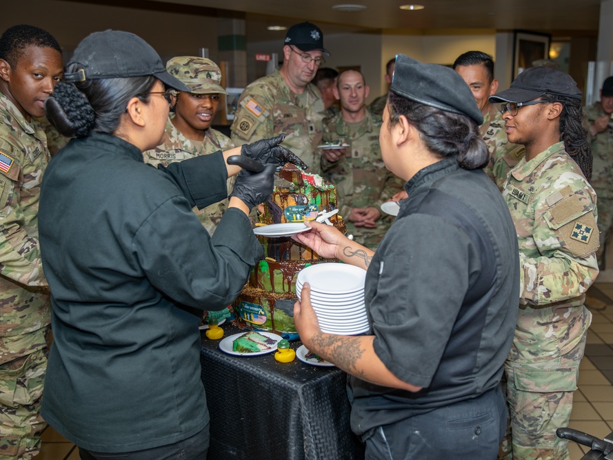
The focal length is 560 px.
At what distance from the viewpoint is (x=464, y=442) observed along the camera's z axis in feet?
4.58

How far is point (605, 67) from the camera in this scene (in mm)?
5529

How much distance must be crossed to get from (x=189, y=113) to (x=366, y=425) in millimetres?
2075

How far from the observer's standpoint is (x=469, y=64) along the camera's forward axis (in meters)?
3.34

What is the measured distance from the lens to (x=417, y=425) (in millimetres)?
1406

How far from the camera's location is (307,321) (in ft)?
5.03

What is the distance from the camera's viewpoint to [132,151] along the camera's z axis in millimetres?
1443

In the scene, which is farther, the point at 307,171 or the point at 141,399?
the point at 307,171

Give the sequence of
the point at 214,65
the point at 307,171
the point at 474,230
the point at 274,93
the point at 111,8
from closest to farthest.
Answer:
the point at 474,230 < the point at 307,171 < the point at 214,65 < the point at 274,93 < the point at 111,8

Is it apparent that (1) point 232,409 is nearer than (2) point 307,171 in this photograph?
Yes

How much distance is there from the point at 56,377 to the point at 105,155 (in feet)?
2.04

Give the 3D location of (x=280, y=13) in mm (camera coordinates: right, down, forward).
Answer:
(-332, -2816, 7226)

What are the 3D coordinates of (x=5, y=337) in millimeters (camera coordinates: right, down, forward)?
(-1289, 460, 2373)

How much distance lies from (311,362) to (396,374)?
0.65 meters

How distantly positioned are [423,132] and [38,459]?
272cm

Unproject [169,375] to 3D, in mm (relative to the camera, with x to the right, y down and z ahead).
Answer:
(-360, 381, 1456)

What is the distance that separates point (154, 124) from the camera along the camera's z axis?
4.82 ft

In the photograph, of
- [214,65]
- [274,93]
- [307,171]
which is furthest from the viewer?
[274,93]

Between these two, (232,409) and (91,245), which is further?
(232,409)

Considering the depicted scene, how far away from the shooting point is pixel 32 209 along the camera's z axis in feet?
8.06

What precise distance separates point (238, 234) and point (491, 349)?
71cm

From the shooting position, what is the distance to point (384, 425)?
1478mm

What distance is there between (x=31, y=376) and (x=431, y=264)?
203 centimetres
